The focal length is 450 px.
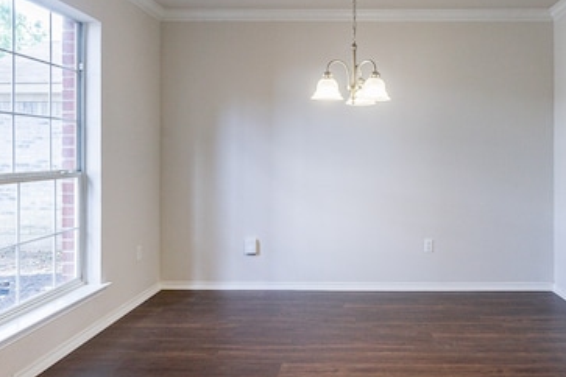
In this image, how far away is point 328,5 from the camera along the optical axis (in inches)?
154

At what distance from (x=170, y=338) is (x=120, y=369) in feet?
1.49

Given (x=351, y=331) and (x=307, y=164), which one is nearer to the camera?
(x=351, y=331)

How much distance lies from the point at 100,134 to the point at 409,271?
2813mm

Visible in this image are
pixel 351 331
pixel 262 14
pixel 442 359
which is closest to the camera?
pixel 442 359

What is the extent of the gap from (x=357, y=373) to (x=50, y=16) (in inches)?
117

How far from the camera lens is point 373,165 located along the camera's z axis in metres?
4.12

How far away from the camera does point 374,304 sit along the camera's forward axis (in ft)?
12.5

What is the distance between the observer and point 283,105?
4.22 metres

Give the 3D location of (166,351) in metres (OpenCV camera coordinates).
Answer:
(-0.71, 1.03, 3.13)

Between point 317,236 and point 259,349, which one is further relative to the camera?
point 317,236

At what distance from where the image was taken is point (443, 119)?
398cm

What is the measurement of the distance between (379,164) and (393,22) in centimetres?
132

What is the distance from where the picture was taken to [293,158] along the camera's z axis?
13.9ft

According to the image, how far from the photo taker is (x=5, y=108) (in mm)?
2781

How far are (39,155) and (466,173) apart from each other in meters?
3.33

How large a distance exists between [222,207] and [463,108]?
95.9 inches

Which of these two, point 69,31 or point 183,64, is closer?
point 69,31

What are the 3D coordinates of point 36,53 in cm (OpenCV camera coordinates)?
(-150, -85, 305)

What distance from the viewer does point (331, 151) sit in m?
4.18

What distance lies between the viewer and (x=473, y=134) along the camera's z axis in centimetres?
394

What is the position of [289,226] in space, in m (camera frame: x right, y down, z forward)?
(0.09, 0.35, 4.29)

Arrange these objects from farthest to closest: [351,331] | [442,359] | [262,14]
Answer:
[262,14]
[351,331]
[442,359]
